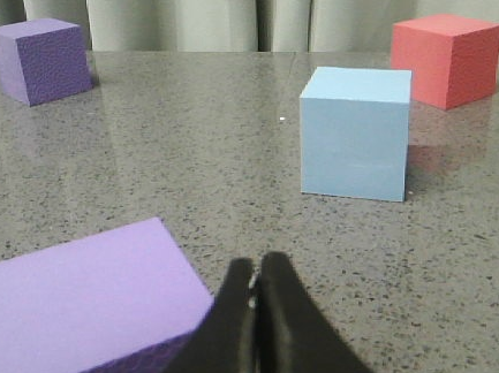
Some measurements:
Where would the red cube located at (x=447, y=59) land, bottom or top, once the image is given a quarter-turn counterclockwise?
top
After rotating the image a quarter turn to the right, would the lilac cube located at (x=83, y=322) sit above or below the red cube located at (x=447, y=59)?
above
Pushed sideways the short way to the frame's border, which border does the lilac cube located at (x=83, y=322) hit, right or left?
left
